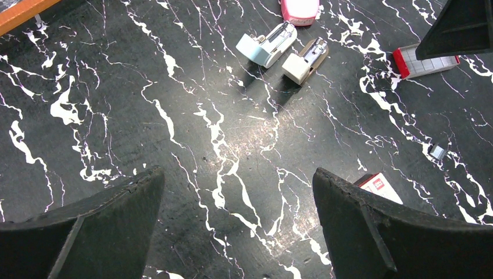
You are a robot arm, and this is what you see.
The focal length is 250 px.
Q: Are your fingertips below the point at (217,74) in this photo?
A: yes
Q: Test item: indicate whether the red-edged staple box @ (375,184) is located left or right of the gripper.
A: right
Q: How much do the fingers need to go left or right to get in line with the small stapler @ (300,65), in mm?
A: right by 54 millimeters
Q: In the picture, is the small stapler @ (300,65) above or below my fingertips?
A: above
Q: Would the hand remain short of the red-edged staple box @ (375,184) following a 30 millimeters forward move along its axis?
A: yes
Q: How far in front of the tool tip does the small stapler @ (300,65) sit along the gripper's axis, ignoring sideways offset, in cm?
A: ~11.0 centimeters
